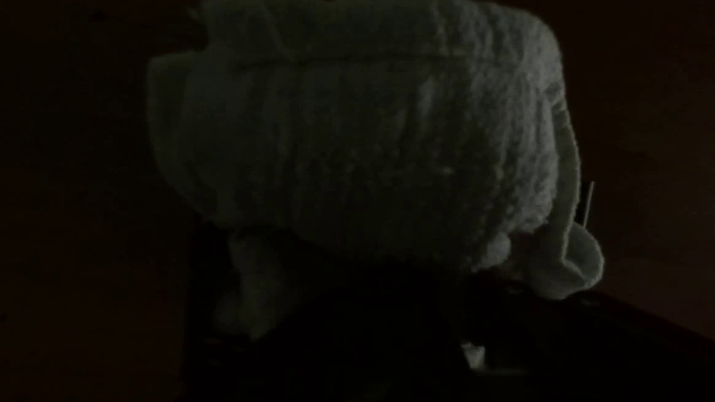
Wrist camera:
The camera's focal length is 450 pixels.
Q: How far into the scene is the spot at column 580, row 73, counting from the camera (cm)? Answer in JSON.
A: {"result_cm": 30.6}
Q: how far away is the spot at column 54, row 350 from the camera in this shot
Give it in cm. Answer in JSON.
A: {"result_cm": 24.3}
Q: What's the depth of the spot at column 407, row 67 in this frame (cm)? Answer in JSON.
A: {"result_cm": 10.8}
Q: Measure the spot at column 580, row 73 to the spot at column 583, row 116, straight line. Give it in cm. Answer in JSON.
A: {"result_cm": 2.9}
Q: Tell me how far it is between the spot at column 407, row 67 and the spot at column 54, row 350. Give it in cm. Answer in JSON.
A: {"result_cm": 24.9}
